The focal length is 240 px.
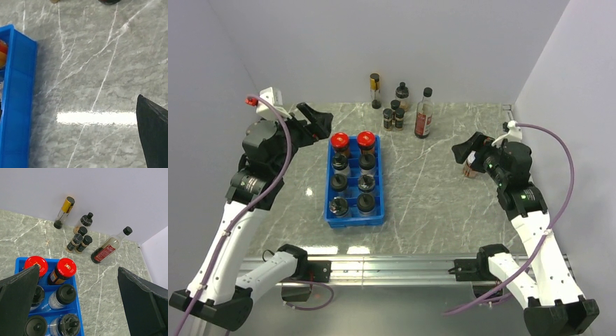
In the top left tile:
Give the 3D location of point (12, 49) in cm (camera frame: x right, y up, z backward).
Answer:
(-14.4, 6.9, -46.5)

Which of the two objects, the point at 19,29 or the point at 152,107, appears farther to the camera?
the point at 19,29

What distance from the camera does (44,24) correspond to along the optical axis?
0.55 m

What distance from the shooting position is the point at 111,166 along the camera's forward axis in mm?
399

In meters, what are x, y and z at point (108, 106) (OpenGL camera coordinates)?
(0.044, -0.040, -0.427)

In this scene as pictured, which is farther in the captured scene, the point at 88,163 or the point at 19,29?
the point at 19,29

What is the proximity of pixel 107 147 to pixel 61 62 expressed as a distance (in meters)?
0.20

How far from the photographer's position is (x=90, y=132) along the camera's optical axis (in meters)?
0.43

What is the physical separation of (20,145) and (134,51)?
0.28m

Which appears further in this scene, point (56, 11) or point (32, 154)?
point (56, 11)

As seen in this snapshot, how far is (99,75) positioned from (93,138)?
0.379ft

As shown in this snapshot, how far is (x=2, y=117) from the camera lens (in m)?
0.43

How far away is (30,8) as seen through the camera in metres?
0.59

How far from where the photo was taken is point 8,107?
1.442 ft

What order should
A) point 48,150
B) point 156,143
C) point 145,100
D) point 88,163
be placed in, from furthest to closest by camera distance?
point 48,150 → point 88,163 → point 145,100 → point 156,143

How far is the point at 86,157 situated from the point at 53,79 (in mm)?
173

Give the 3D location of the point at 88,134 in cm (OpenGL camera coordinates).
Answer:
(0.7, -9.0, -43.4)

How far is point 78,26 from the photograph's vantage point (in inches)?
19.86

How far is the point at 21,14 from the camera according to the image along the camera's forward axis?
0.60m

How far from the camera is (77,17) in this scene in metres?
0.51

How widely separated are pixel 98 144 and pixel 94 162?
3.1 cm

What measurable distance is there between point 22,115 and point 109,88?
18.3cm

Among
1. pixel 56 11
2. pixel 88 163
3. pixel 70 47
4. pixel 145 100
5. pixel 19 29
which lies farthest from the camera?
pixel 19 29
